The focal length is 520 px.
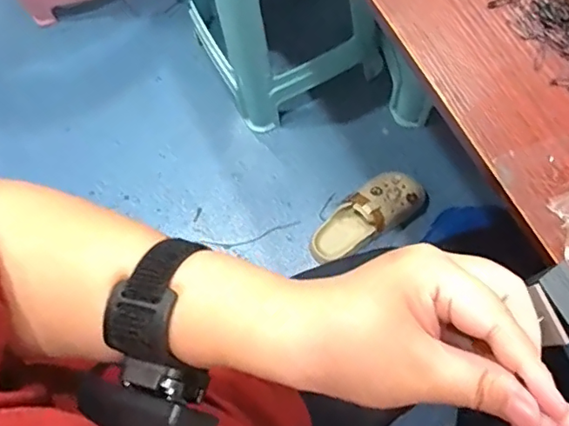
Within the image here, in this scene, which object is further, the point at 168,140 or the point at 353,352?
the point at 168,140

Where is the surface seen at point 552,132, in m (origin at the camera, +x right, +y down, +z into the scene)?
(0.164, -0.049, 0.298)

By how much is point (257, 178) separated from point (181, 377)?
34.23 inches

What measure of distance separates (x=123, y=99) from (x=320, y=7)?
0.511 m

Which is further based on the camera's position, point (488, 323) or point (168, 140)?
point (168, 140)

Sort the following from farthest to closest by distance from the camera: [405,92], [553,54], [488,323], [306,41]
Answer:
1. [306,41]
2. [405,92]
3. [553,54]
4. [488,323]

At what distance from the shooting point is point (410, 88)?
1054mm

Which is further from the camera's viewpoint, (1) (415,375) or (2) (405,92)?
(2) (405,92)

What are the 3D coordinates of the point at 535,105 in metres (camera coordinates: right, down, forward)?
(0.157, -0.067, 0.305)

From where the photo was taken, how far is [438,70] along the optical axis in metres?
0.316

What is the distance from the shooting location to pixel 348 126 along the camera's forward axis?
1125 millimetres

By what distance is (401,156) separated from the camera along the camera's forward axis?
3.513 ft

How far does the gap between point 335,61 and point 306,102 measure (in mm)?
147

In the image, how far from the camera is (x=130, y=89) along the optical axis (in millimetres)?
1230

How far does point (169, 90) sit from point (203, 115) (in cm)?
10.5

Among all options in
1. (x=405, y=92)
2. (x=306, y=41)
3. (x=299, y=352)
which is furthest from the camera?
(x=306, y=41)

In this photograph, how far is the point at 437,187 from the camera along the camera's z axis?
1013mm

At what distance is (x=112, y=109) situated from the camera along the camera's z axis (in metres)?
1.248

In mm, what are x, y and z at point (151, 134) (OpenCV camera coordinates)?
(-299, -184, 1220)

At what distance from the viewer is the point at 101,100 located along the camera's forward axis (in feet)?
4.103

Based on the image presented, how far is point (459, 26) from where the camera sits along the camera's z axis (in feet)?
1.074

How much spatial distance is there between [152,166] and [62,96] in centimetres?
29.3

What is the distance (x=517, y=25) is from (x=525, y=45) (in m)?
0.016
